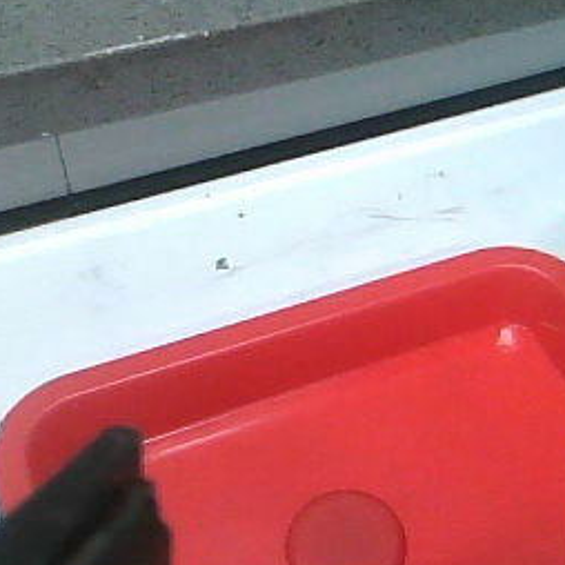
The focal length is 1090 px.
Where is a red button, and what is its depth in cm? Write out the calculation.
Location: (348, 534)
Endpoints: (288, 548), (405, 548)
Apparent span = 405 - 288 = 117 px
Actual span ≈ 3.7 cm
Depth = focal length · actual span / apparent span = 1090 · 3.7 / 117 = 34.5 cm
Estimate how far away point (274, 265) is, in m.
0.54
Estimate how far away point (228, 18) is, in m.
0.52
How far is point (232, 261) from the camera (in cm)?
53.7
